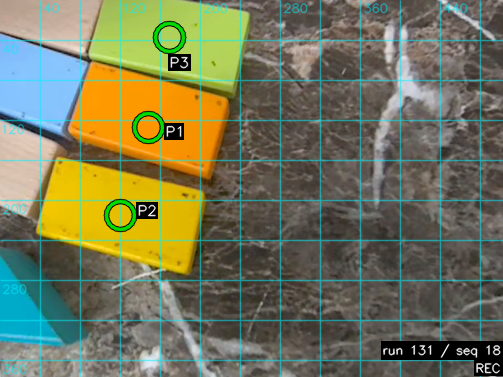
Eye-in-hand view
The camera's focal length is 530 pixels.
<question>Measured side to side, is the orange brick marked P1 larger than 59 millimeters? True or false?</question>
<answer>false</answer>
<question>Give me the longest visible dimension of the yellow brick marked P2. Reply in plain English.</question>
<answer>A ruler laid along the yellow brick marked P2 would read about 60 millimeters.</answer>
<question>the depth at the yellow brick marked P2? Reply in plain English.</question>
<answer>The z-distance from the camera to the yellow brick marked P2 is 195 millimeters.</answer>
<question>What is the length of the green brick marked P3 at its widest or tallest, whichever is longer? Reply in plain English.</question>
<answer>Taking its longest dimension, the green brick marked P3 measures about 60 millimeters.</answer>
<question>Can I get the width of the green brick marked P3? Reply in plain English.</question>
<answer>The span of the green brick marked P3 from edge to edge is 31 millimeters.</answer>
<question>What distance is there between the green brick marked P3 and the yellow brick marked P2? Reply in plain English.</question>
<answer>As the crow flies, the green brick marked P3 to the yellow brick marked P2 is 68 millimeters.</answer>
